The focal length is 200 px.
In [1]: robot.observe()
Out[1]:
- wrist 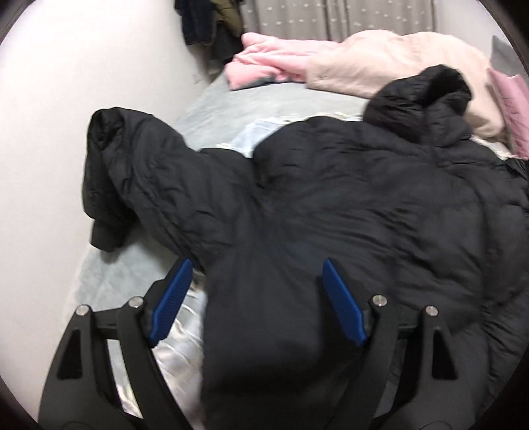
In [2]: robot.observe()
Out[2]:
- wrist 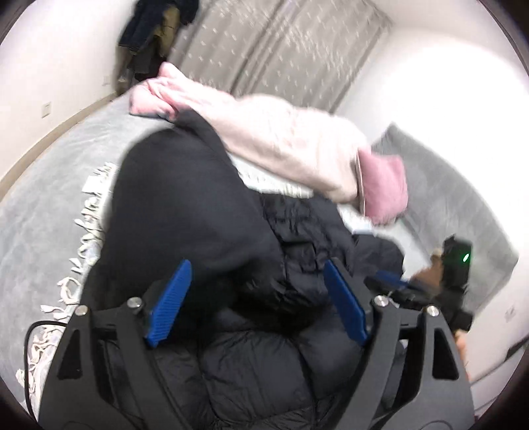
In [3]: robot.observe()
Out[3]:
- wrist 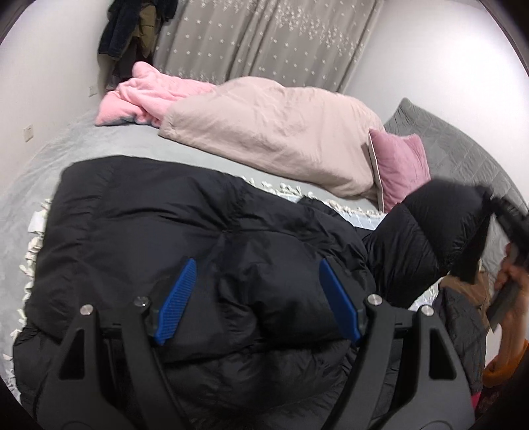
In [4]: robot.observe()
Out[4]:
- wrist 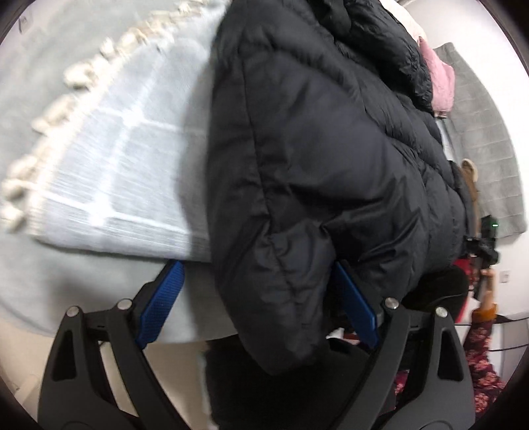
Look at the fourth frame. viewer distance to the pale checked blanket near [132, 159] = 10 cm.
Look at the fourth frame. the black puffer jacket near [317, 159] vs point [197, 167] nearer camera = The black puffer jacket near [317, 159].
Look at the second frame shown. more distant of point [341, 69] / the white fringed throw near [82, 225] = Point [341, 69].
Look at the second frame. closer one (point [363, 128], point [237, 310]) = Point [237, 310].
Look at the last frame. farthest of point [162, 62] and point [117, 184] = Point [162, 62].
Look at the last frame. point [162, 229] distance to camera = 10 cm.
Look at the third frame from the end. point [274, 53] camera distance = 172 cm.
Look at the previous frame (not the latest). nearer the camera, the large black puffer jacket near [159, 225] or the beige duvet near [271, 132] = The large black puffer jacket.
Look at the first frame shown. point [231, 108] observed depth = 56 cm.
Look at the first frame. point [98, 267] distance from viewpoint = 25 cm.
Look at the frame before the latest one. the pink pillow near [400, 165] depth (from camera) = 71 cm.
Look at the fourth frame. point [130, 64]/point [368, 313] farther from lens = Point [130, 64].
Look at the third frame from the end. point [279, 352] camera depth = 23 cm.
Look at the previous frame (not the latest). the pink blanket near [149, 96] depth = 61 cm.
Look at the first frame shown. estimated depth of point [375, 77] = 46 cm.
